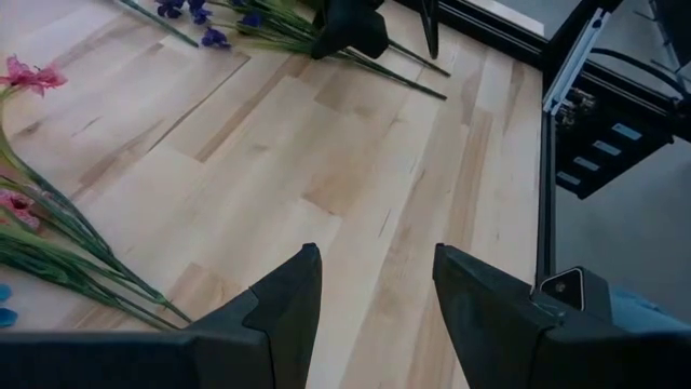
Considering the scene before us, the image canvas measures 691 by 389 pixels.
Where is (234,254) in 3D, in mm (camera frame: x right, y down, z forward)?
(-87, 43, 267)

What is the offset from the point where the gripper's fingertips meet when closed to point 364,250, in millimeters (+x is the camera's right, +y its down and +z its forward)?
(3, 26, 189)

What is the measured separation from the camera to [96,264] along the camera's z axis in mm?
237

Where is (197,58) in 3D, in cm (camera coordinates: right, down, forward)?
(-16.3, -14.9, 37.4)

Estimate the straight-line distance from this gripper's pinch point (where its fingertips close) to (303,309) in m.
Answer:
0.04

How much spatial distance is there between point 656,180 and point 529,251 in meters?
2.32

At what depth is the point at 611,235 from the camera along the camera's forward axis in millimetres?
1653

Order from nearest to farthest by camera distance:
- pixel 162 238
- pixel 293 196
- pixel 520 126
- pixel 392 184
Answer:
pixel 162 238
pixel 293 196
pixel 392 184
pixel 520 126

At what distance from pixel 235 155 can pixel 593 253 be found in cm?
175.3

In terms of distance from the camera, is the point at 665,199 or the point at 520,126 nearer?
the point at 520,126

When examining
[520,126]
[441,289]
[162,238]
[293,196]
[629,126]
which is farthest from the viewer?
[629,126]

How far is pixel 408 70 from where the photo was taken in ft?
1.52

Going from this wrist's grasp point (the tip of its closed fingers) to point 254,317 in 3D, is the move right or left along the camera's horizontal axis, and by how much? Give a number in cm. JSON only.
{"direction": "left", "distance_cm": 2.7}

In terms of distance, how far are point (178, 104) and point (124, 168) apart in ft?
0.28

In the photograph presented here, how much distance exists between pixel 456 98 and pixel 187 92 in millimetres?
322

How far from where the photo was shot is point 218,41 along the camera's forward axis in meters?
0.40

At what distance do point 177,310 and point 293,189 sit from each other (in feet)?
0.43

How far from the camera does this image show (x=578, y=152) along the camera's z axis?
2.084ft

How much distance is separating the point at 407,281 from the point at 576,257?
1557 mm

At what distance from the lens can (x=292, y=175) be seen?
32.2cm

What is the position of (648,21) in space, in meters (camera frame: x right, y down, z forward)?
(3.099, -1.825, 3.583)

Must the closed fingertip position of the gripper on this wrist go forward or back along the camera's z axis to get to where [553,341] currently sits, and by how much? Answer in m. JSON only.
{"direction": "back", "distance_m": 0.055}

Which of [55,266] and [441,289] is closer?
[441,289]

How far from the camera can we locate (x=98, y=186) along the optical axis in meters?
0.27

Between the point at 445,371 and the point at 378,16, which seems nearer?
the point at 445,371

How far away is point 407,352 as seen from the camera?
0.855ft

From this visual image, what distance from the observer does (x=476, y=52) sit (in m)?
0.54
